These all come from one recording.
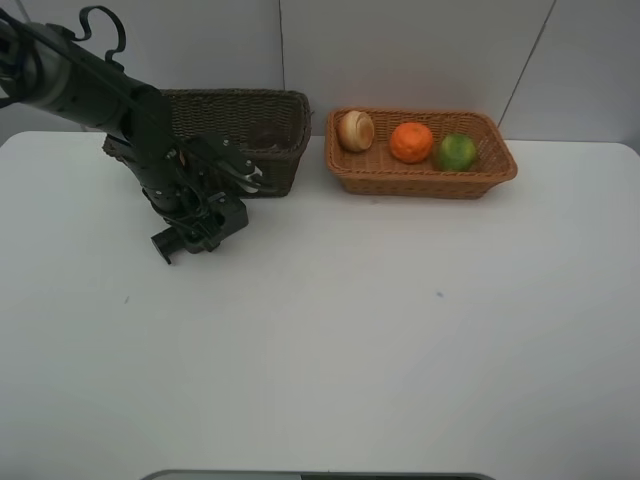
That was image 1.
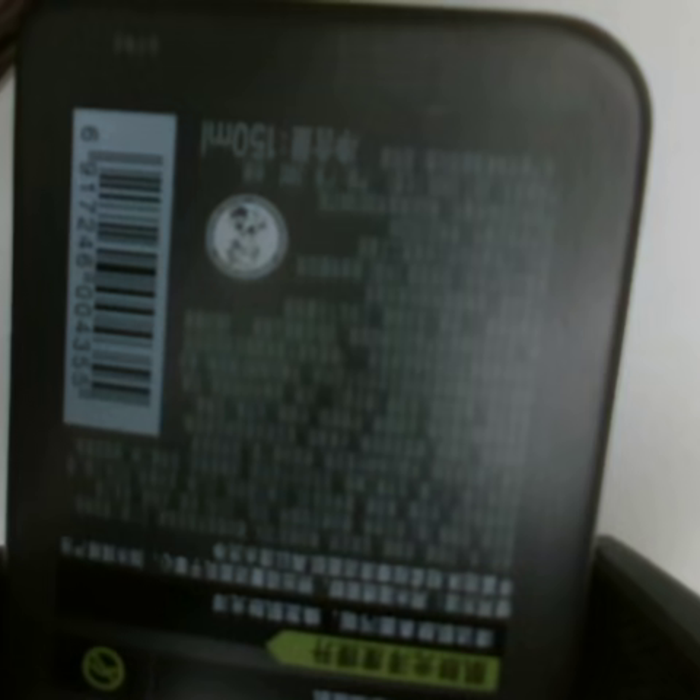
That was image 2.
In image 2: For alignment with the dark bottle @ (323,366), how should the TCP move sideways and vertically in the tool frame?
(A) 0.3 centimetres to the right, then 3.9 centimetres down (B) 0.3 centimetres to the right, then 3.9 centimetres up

B

